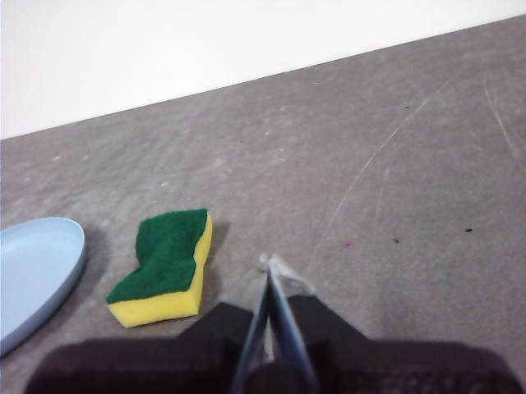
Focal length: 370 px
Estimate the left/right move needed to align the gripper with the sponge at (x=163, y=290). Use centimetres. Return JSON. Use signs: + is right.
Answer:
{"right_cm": -7.6}
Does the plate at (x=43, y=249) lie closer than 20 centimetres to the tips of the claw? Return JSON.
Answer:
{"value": false}
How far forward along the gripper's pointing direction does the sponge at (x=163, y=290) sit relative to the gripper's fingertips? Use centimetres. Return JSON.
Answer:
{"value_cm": 11.0}
